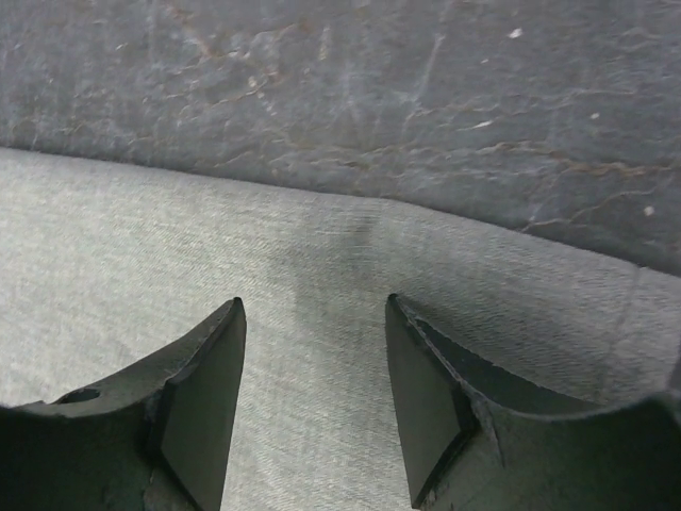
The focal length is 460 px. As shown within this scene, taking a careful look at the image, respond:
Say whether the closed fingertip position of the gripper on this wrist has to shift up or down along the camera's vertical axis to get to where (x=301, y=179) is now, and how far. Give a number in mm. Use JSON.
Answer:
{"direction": "up", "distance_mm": 46}

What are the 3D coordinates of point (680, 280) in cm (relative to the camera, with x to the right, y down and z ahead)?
(8.6, 0.6, 12.0)

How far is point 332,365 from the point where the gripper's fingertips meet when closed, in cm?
2.7

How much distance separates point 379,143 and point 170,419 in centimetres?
11.4

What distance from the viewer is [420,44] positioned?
0.494 feet

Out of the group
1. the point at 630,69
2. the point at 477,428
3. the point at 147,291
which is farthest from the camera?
the point at 147,291

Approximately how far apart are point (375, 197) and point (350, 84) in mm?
41

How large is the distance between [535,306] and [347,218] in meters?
0.065

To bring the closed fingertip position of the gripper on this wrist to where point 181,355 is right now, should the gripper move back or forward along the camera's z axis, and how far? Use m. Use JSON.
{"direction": "back", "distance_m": 0.055}

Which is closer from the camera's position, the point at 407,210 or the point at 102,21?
the point at 407,210

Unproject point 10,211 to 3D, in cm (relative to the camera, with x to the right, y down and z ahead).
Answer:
(-19.2, -2.6, 25.8)

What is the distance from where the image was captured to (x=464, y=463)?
0.071 metres

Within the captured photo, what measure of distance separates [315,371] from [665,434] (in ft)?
0.457

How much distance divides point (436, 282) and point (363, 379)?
0.141ft

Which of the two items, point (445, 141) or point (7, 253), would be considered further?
point (7, 253)

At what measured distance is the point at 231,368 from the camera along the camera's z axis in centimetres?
12.1

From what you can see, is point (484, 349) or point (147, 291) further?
point (147, 291)

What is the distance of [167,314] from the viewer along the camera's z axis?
202mm

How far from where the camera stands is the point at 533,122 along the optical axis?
136mm

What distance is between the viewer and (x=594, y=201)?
12.9cm

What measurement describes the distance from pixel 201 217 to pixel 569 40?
5.62 inches

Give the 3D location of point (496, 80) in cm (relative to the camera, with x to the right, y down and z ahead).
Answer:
(4.7, -5.3, 14.0)

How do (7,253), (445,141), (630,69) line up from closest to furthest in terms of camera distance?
(630,69), (445,141), (7,253)

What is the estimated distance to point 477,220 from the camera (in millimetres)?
143

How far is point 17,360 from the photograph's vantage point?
0.848ft

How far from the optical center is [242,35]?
184 mm

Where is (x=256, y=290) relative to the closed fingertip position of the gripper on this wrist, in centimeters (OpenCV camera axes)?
(-2.4, -0.4, 3.0)
